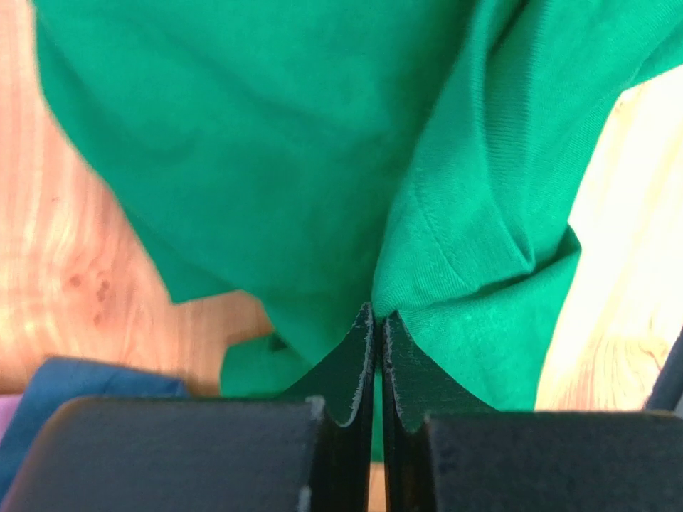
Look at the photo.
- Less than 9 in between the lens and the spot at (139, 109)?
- Yes.
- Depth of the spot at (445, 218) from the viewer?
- Roughly 5.8 in.
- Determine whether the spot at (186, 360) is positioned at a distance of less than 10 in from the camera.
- Yes.
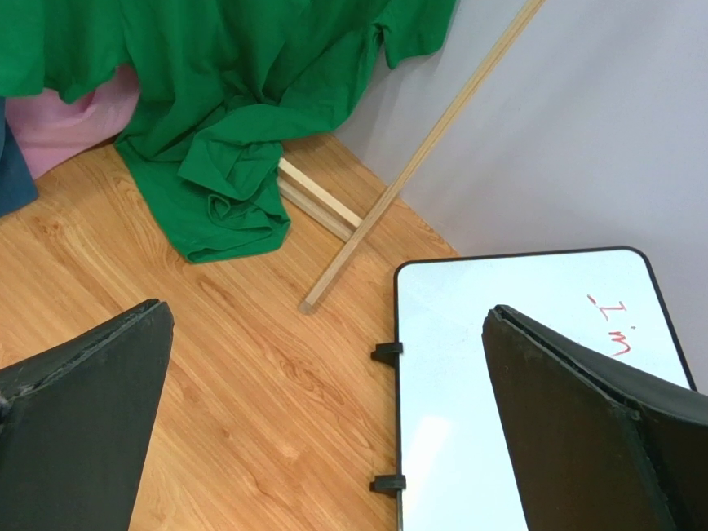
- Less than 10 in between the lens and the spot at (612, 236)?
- No.
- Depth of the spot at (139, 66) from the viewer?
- Roughly 20.9 in.
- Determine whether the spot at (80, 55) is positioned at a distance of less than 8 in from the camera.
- No.
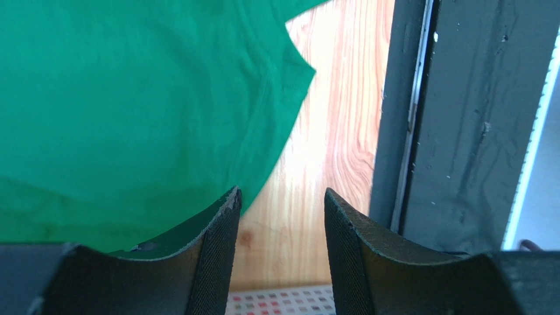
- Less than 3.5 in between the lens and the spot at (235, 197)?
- No.
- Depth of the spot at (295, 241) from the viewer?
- Roughly 10.6 in.
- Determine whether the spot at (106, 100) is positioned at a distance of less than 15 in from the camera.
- Yes.
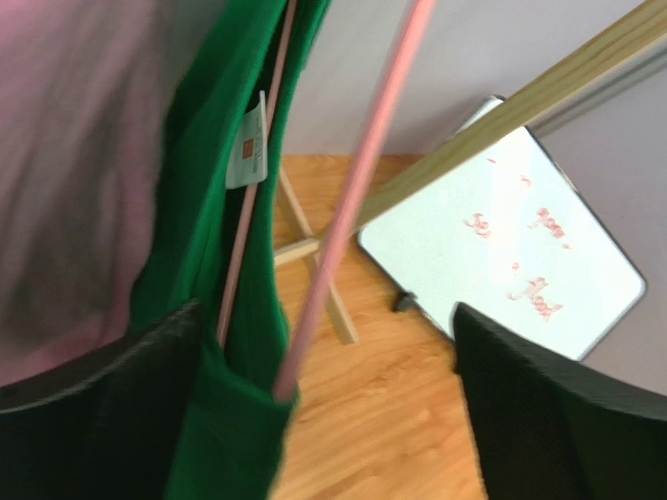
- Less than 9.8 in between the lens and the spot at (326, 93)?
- No.
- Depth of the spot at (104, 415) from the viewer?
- Roughly 3.3 in.
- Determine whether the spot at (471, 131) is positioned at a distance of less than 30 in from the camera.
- Yes.
